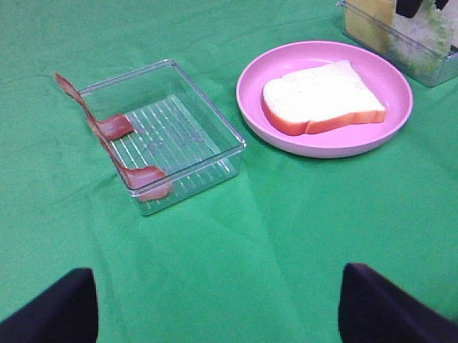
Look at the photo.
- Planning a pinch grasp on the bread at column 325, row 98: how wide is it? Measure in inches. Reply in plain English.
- The width of the bread at column 325, row 98 is 5.2 inches.
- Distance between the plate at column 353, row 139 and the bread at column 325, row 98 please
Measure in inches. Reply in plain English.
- The 3D distance between the plate at column 353, row 139 and the bread at column 325, row 98 comes to 2.5 inches.
